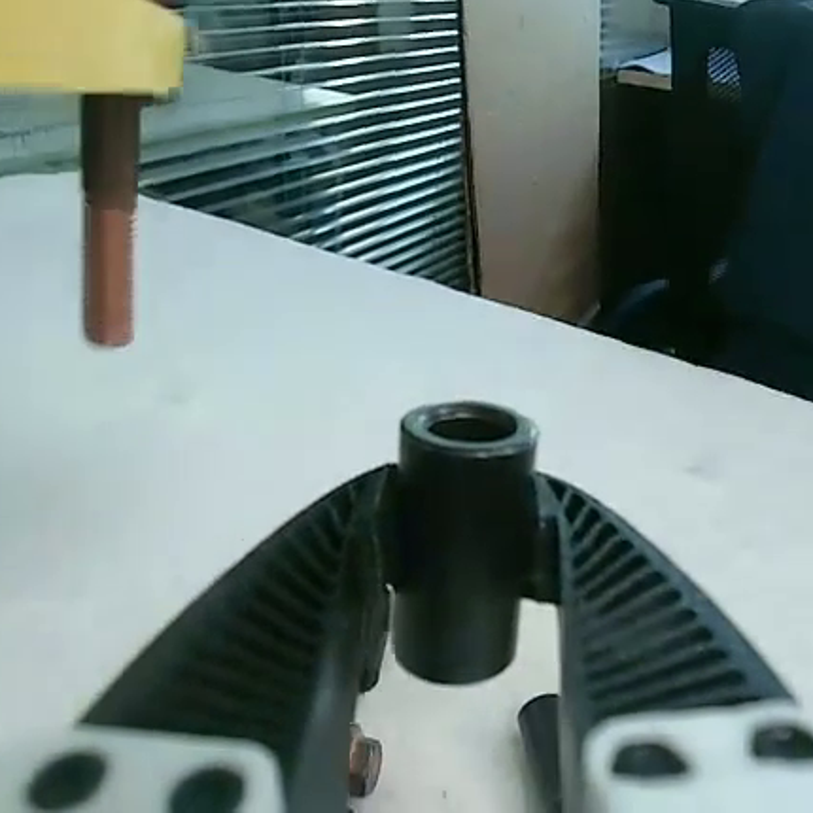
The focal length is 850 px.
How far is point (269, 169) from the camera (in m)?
1.005
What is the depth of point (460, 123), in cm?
121.0
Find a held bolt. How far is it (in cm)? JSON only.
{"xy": [110, 227], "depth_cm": 15.8}
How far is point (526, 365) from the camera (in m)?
0.507
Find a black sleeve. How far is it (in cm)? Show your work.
Pixel: (464, 539)
Opposite edges: (459, 401), (459, 685)
Apparent size = 685 − 401 = 284 px
Actual size ≈ 4.1 cm
Depth = focal length × actual size ÷ apparent size = 850 × 4.1 ÷ 284 = 12.3 cm
